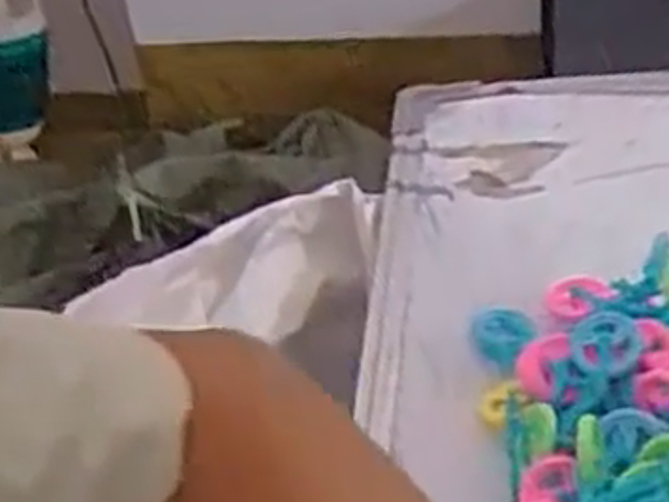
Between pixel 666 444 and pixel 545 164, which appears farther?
pixel 545 164

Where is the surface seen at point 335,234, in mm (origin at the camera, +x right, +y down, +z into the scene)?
(1, -9, 636)

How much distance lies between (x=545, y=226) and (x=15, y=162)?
1188 millimetres

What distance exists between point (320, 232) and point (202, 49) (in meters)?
0.925

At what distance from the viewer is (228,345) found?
38.7cm

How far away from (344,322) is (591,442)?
241 millimetres

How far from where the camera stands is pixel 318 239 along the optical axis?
0.632 meters

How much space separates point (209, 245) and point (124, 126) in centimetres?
118.9

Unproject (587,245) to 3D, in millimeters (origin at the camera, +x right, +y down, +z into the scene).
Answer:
(133, -3, 613)

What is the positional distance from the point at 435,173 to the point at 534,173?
56 mm

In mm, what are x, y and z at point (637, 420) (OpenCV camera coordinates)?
(112, 63, 428)

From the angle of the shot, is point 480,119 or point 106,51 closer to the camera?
point 480,119

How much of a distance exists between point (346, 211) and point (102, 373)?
315 millimetres

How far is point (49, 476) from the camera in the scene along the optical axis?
1.026 feet

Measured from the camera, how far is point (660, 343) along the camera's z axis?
1.581 feet

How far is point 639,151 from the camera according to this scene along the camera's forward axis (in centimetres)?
64.4

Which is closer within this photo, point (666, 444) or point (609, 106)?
point (666, 444)

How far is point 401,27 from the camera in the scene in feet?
5.156

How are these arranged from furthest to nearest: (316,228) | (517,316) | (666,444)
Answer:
(316,228), (517,316), (666,444)

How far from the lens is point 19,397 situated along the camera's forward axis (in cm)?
32.0

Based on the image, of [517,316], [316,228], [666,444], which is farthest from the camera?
[316,228]

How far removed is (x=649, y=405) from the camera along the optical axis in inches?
17.32

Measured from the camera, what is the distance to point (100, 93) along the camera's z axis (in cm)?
170.8
